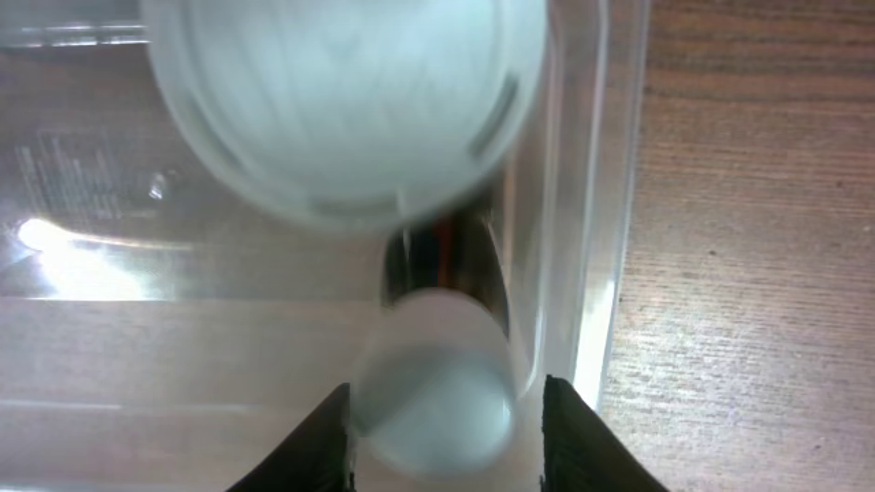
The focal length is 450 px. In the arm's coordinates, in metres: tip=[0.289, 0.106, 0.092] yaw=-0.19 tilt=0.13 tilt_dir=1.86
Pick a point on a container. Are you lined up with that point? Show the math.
Container: pixel (193, 309)
Going straight down, the gripper lands at: (448, 250)
Error right in the picture ≈ -0.123 m
Error up in the picture ≈ -0.034 m
Picture right, in the arm's axes = (cos(yaw), sin(yaw)) = (cos(-0.19), sin(-0.19)) = (0.982, -0.189)
Picture up, in the arm's axes = (-sin(yaw), cos(yaw)) = (0.189, 0.982)
Move = error right * picture right + error up * picture up = -0.123 * (0.982, -0.189) + (-0.034) * (0.189, 0.982) = (-0.127, -0.010) m
Target = tip + move = (0.289, 0.106) + (-0.127, -0.010) = (0.162, 0.096) m
Distance to move = sqrt((-0.127)^2 + (-0.010)^2) = 0.127 m
Lined up (within 0.02 m)? 0.127 >= 0.02, so no
